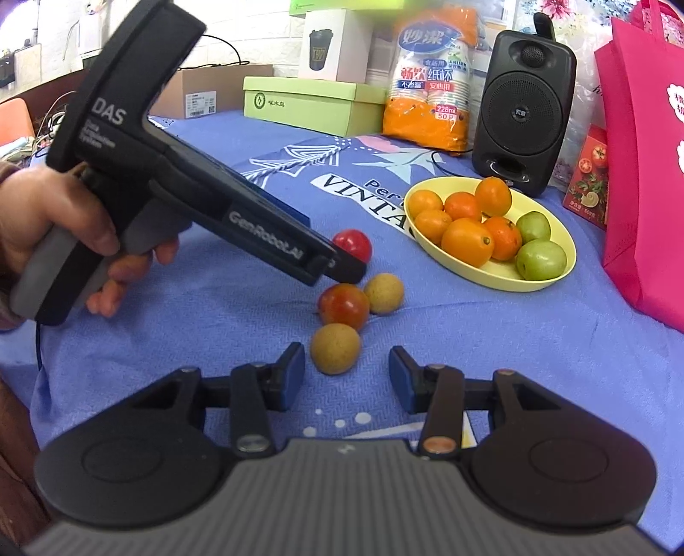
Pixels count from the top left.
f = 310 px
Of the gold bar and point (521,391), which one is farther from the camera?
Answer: not in view
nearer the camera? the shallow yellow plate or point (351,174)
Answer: shallow yellow plate
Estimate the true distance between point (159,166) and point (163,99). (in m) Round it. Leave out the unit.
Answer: 0.74
